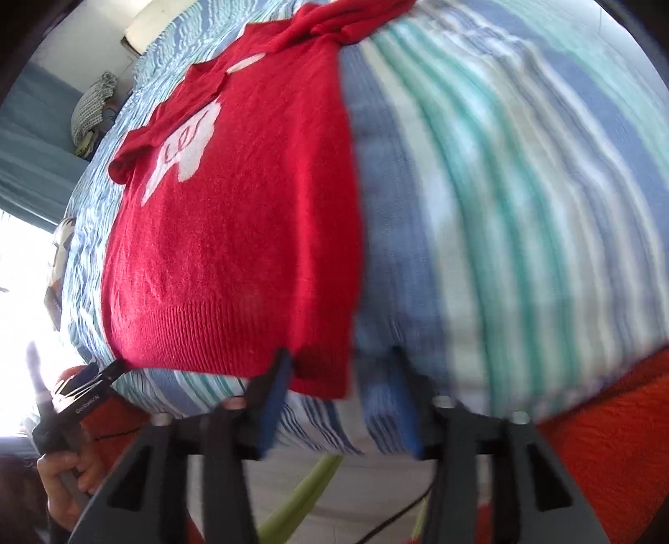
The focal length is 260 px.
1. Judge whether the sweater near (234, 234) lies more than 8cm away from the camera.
Yep
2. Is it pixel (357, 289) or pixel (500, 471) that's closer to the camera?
Pixel (500, 471)
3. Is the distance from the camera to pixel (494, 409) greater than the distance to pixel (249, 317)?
Nope
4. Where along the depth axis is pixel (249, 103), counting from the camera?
16.8cm
